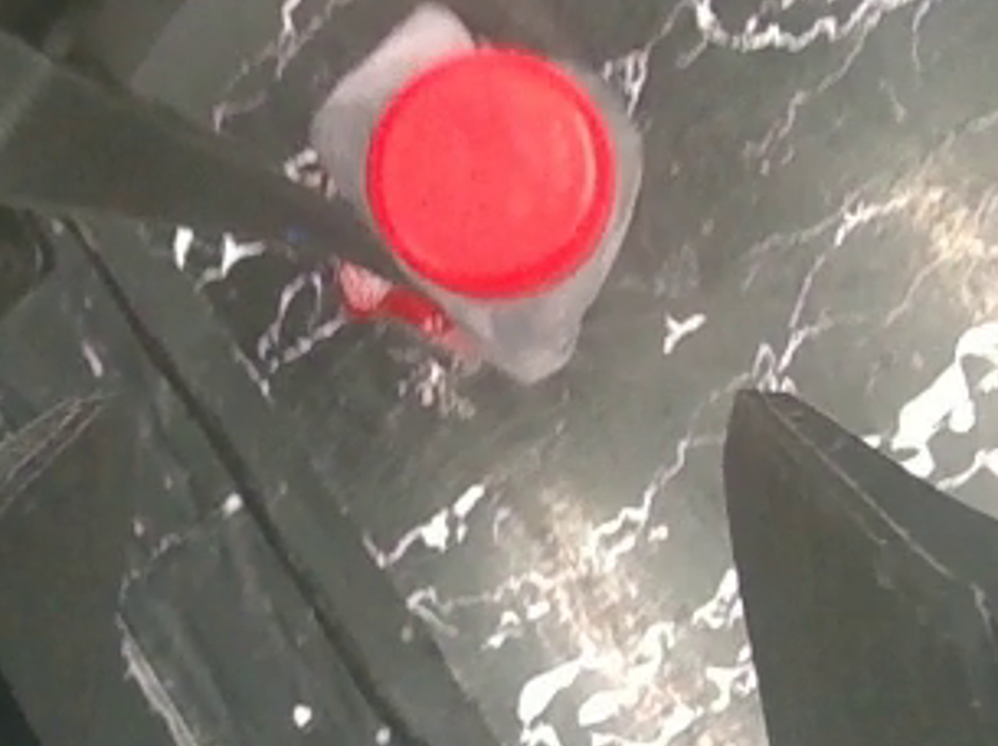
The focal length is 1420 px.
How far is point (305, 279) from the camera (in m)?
0.510
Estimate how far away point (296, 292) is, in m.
0.511
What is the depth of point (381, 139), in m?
0.179
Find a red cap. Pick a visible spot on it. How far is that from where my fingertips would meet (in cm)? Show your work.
Where the fingertips would meet: pixel (429, 416), depth ≈ 14.9 cm
Red cap: pixel (489, 145), depth ≈ 17.7 cm
Forward = object depth − fingertip depth = 17.7 − 14.9 = 2.8 cm
Right of the fingertips ≈ 0.7 cm
Down from the fingertips ≈ -3.0 cm
Distance = √(forward² + right² + down²) = √(2.8² + 0.7² + (-3.0)²) = 4.2 cm
